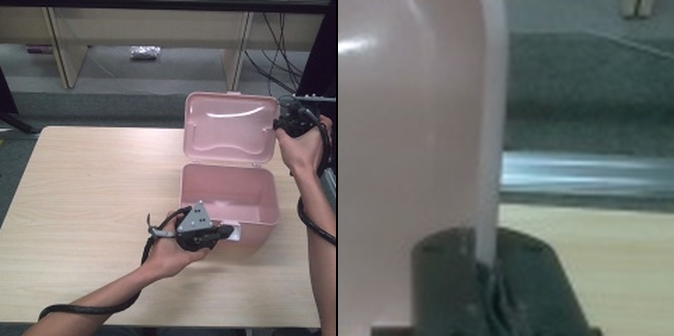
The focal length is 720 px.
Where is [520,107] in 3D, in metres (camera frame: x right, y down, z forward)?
(0.022, -0.111, 1.364)

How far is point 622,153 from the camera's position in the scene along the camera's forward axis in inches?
50.42

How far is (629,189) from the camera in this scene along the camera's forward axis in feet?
4.004

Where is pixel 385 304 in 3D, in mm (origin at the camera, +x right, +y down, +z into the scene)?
(-28, 31, 161)

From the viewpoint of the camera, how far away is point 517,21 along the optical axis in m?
1.556

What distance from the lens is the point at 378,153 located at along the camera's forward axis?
0.163m

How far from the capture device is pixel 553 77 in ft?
4.684

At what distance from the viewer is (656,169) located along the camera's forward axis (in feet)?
4.104

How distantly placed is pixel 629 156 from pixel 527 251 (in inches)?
46.62

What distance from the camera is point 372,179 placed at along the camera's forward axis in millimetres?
163

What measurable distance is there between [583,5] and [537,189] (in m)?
0.550

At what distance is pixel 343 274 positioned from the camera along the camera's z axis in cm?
16.4

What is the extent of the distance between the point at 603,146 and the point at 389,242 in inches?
45.16

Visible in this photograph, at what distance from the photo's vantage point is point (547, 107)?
136.5 centimetres

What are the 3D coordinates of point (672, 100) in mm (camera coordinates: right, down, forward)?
(298, -120, 1382)
